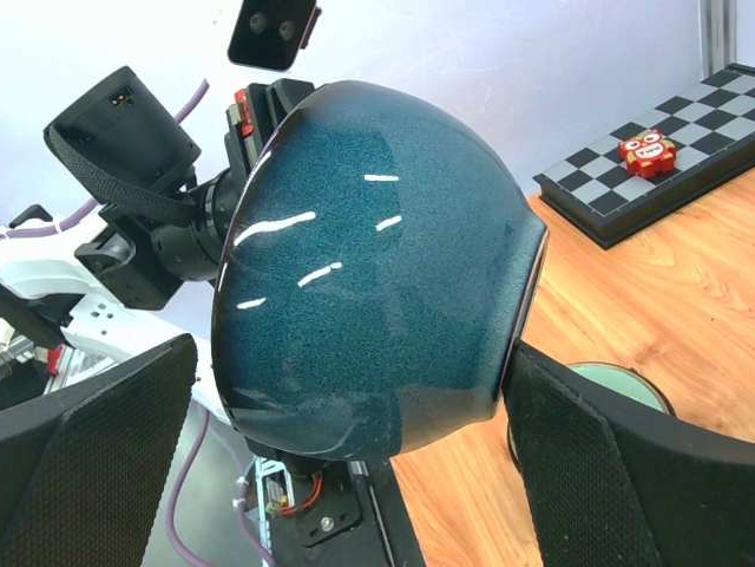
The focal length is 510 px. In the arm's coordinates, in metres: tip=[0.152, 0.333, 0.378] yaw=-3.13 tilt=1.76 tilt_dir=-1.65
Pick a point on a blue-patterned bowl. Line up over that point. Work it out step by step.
Blue-patterned bowl: pixel (383, 253)
Where the gripper would land: below the picture
Gap right in the picture: about 0.026 m
Gap up in the picture: about -0.011 m, after correcting for the viewing angle (in raw pixels, the point is above the landing spot)
Picture right, in the arm's axes = (cos(yaw), sin(yaw)) = (cos(-3.13), sin(-3.13)) = (-1.000, -0.012)
Picture up, in the arm's axes = (-sin(yaw), cos(yaw)) = (0.012, -1.000)
Move = gap right * picture right + gap up * picture up = 0.026 * (-1.000, -0.012) + (-0.011) * (0.012, -1.000) = (-0.026, 0.011) m
Target = tip + move = (0.152, 0.333) + (-0.026, 0.011) = (0.126, 0.344) m
Length of the move = sqrt((-0.026)^2 + 0.011^2) = 0.028 m
Lined up already (within 0.02 m)? 0.028 >= 0.02, so no
